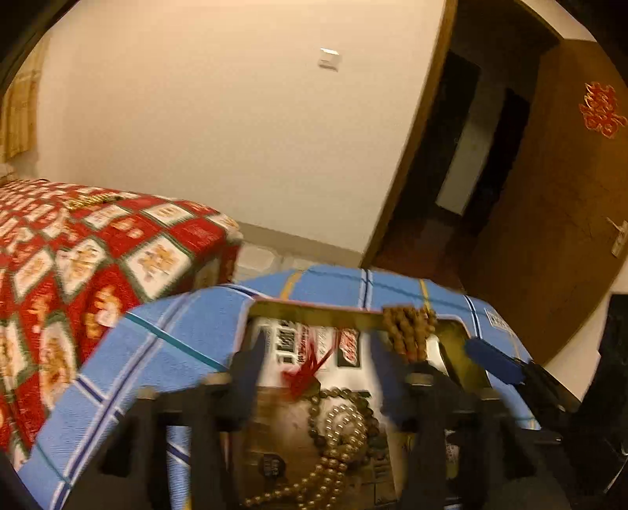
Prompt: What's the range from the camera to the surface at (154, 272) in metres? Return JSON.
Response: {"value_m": 0.239}

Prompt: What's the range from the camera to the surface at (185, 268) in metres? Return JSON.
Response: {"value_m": 0.267}

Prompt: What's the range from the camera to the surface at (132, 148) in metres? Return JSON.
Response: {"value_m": 1.002}

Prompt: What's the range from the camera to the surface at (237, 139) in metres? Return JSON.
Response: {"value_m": 1.011}

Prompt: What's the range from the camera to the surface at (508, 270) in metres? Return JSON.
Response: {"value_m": 1.071}

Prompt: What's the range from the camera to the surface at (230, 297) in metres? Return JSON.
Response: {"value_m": 0.213}

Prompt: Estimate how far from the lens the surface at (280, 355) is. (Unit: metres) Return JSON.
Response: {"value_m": 0.181}

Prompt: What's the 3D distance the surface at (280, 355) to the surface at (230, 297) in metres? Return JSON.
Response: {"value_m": 0.073}

